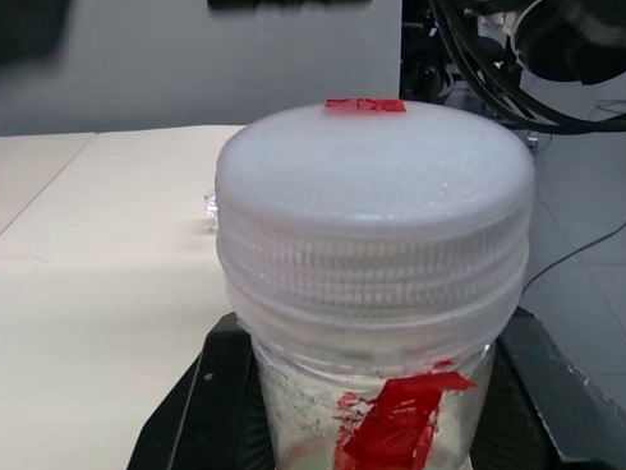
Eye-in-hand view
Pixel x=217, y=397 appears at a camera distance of 6.2 cm.
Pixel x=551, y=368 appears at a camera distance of 6.4 cm.
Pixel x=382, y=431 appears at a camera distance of 6.0 cm.
